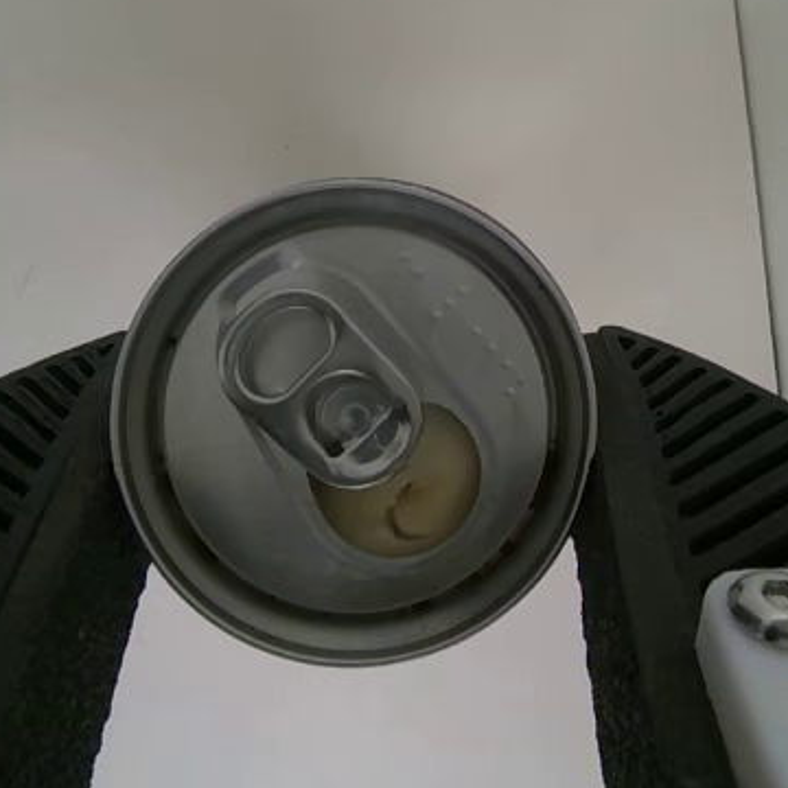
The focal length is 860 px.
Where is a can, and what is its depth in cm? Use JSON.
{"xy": [353, 388], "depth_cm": 9.4}
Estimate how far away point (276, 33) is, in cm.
25.8
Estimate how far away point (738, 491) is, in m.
0.08
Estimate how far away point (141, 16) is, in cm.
25.4
